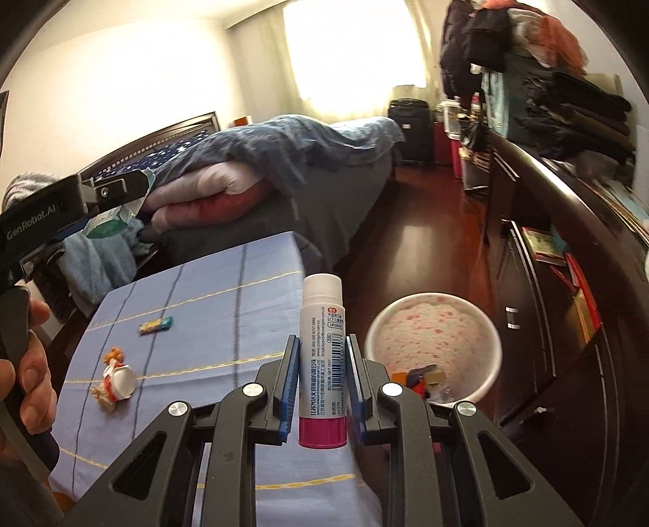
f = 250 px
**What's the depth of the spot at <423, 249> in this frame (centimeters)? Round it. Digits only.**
123

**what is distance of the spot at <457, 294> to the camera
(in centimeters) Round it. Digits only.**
94

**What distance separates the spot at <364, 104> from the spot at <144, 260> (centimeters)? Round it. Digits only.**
279

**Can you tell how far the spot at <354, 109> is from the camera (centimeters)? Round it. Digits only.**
245

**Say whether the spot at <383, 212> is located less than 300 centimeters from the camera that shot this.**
yes

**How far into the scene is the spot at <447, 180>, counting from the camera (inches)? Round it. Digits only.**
76

